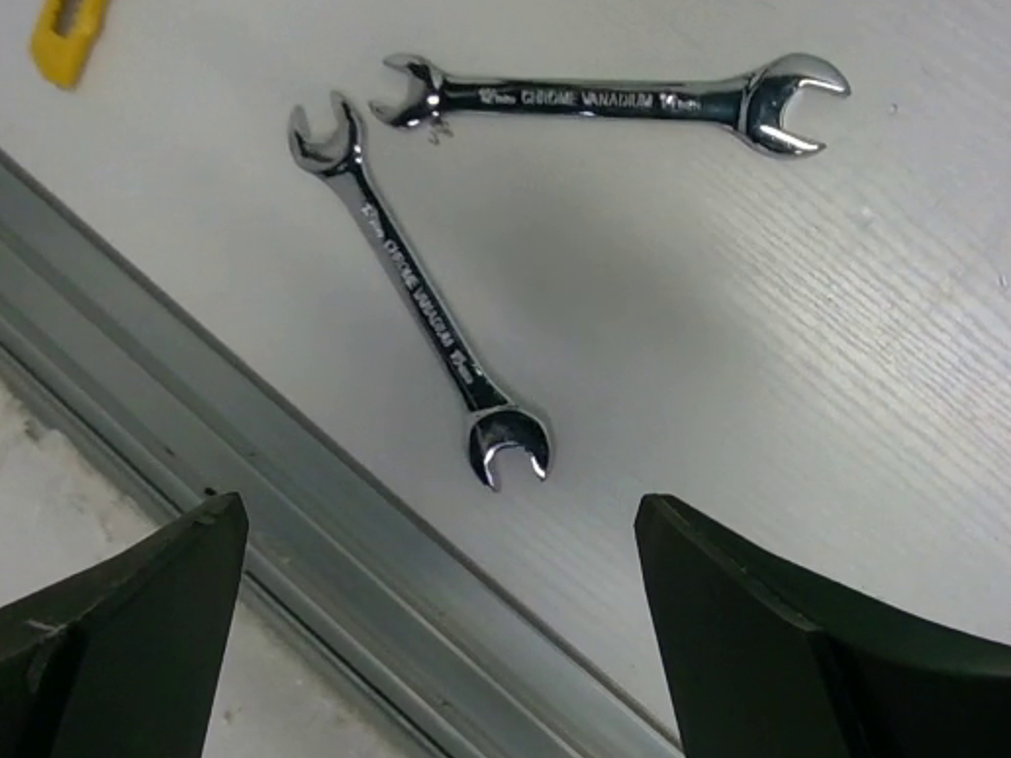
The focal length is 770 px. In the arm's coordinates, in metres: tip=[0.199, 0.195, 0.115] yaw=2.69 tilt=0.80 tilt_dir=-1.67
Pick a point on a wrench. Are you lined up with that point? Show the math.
Wrench: pixel (502, 426)
Spot straight below the gripper: (562, 424)
Offset right in the picture ≈ -0.021 m
Offset up in the picture ≈ 0.000 m
Picture right, in the arm's axes = (cos(yaw), sin(yaw)) = (cos(2.69), sin(2.69)) = (-0.900, 0.436)
Picture up, in the arm's axes = (-sin(yaw), cos(yaw)) = (-0.436, -0.900)
Move = offset right * picture right + offset up * picture up = -0.021 * (-0.900, 0.436) + 0.000 * (-0.436, -0.900) = (0.019, -0.009) m
Target = tip + move = (0.199, 0.195) + (0.019, -0.009) = (0.218, 0.186) m
Length of the move = sqrt(0.019^2 + (-0.009)^2) = 0.021 m
Lined up (within 0.02 m)? 0.021 >= 0.02, so no
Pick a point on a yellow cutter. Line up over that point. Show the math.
Yellow cutter: pixel (61, 51)
Spot straight below the gripper: (562, 424)
Offset right in the picture ≈ -0.193 m
Offset up in the picture ≈ 0.141 m
Picture right, in the arm's axes = (cos(yaw), sin(yaw)) = (cos(2.69), sin(2.69)) = (-0.900, 0.436)
Picture up, in the arm's axes = (-sin(yaw), cos(yaw)) = (-0.436, -0.900)
Move = offset right * picture right + offset up * picture up = -0.193 * (-0.900, 0.436) + 0.141 * (-0.436, -0.900) = (0.112, -0.211) m
Target = tip + move = (0.199, 0.195) + (0.112, -0.211) = (0.311, -0.016) m
Length of the move = sqrt(0.112^2 + (-0.211)^2) = 0.239 m
Lined up before the move (within 0.02 m)? 0.239 >= 0.02, so no
